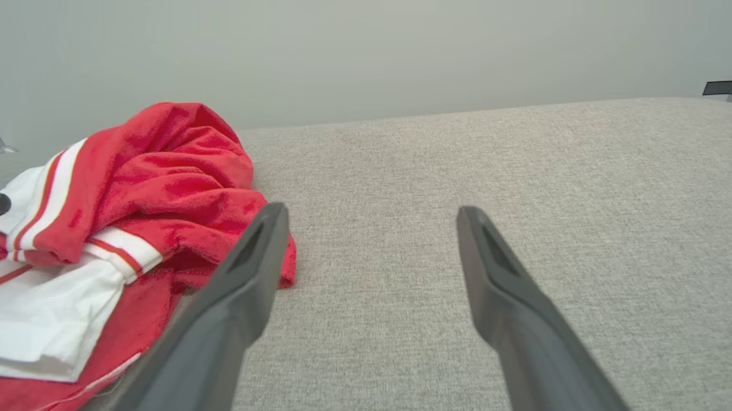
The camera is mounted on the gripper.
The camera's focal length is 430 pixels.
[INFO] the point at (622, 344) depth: 0.20 m
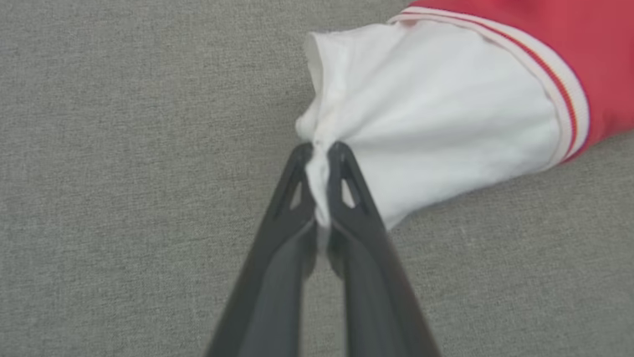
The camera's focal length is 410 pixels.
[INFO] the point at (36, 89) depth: 0.21 m
